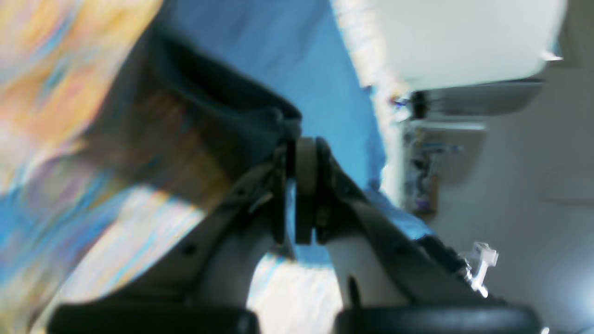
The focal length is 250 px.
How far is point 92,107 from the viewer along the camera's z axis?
0.458 ft

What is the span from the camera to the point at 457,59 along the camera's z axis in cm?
82.5

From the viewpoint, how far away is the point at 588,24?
1.951 m

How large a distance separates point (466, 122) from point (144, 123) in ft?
6.083

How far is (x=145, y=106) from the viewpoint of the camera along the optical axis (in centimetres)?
16.4

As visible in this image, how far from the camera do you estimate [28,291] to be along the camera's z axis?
0.116m

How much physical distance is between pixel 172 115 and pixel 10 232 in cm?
10.3

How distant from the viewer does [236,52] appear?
244mm

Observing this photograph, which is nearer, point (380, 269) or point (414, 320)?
point (414, 320)

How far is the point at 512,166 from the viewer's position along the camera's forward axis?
1974 mm

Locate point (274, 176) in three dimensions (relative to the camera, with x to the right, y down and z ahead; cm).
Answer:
(-1.0, 0.2, 9.6)

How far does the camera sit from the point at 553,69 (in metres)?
1.977

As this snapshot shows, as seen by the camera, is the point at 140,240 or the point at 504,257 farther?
the point at 504,257

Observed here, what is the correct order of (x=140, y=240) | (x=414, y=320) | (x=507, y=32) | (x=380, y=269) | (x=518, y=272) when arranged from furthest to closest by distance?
(x=518, y=272)
(x=507, y=32)
(x=140, y=240)
(x=380, y=269)
(x=414, y=320)

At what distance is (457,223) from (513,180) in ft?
1.744

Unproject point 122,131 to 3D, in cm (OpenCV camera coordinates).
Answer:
(-10.8, -2.3, 15.2)

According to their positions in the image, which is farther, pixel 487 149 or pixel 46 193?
pixel 487 149

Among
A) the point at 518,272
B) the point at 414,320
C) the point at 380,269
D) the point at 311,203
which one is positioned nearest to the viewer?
the point at 414,320

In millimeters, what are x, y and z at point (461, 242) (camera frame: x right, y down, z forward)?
(1299, 588, 2033)

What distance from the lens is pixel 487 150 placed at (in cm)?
205.3

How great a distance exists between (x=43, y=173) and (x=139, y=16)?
0.364ft

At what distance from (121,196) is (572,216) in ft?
8.765

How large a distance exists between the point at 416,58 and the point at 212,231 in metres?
0.968
